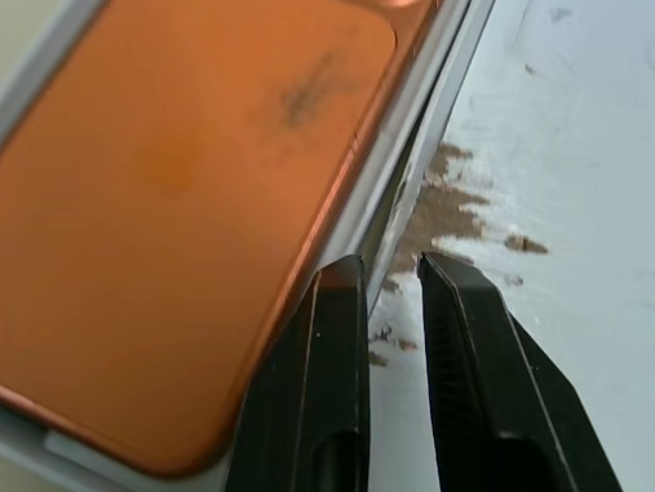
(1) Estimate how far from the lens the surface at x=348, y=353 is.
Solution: roughly 6.5 cm
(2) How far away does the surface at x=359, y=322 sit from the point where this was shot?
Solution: roughly 7.1 cm
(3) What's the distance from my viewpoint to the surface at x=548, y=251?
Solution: roughly 12.2 cm
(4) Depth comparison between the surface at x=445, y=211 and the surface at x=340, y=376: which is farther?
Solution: the surface at x=445, y=211
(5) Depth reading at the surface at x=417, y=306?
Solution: roughly 10.7 cm
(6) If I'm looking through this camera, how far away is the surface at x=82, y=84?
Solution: roughly 11.8 cm
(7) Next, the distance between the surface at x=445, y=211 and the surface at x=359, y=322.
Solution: roughly 6.2 cm
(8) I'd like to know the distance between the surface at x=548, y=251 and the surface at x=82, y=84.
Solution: roughly 11.7 cm
